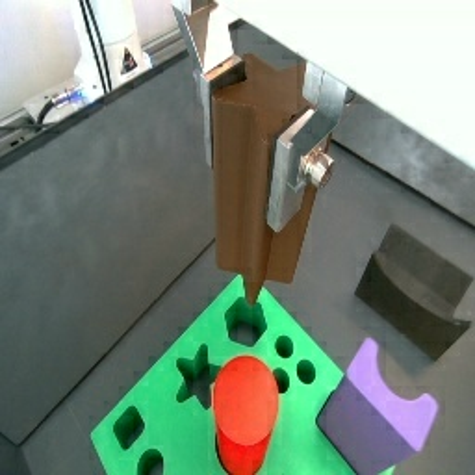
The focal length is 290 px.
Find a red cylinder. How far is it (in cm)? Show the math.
Position in the image: (245, 392)
Edges: (216, 415), (275, 415)
Size in pixels = 275 - 216 = 59 px
Actual size ~ 4.3 cm
Depth = focal length * actual size / size in pixels = 290 * 4.3 / 59 = 21.1 cm
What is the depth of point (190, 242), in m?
0.457
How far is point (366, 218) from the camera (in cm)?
51.1
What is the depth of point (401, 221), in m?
0.507
